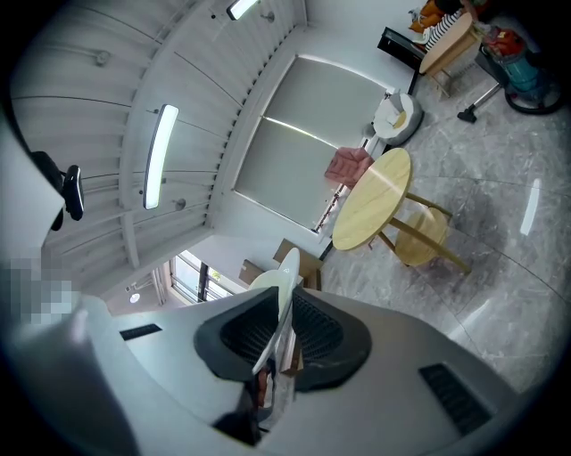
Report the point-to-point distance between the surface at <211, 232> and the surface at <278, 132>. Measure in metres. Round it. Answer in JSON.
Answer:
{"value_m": 2.7}
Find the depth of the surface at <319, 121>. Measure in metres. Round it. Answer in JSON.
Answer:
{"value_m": 2.2}
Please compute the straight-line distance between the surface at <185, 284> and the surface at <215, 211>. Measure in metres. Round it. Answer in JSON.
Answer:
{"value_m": 4.4}
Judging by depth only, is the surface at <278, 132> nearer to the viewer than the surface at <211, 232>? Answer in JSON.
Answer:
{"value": true}
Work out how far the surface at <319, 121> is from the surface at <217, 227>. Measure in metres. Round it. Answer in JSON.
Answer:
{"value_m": 3.3}
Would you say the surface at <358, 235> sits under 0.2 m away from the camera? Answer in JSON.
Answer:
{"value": false}
